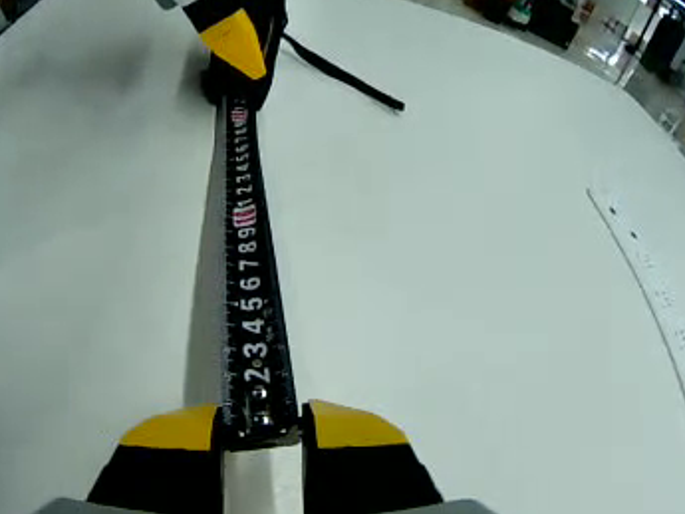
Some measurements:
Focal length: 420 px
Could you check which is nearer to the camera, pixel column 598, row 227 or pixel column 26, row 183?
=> pixel column 26, row 183
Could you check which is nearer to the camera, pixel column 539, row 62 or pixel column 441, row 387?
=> pixel column 441, row 387
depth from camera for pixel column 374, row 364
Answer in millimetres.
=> 192
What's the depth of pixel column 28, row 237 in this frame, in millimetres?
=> 165
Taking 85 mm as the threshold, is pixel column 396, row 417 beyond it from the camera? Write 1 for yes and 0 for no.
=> 1
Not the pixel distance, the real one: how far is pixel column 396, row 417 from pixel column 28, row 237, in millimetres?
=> 196
